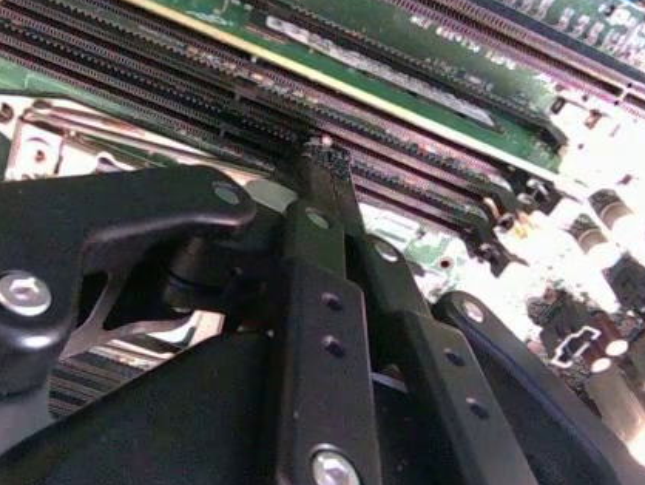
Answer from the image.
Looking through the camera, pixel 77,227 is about 83 millimetres away.
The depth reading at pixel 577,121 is 155 millimetres.
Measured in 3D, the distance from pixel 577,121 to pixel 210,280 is 102 millimetres.
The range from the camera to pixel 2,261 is 70 millimetres.
